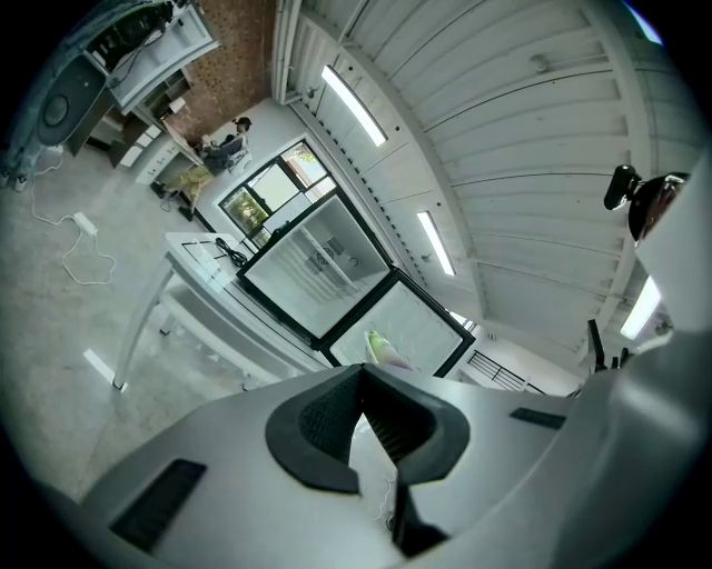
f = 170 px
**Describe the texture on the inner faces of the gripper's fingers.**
Fine ridges or a grid-like texture

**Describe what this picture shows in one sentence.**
A fisheye view past a gripper shows a tilted room with a white table, black-framed pale panels, a seated person near a window, and a ceiling with long lights.

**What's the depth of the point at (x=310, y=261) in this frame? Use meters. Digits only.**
0.80

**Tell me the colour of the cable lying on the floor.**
The cable on the floor is white.

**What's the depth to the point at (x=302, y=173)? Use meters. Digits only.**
3.15

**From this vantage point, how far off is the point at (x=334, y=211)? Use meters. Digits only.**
0.66

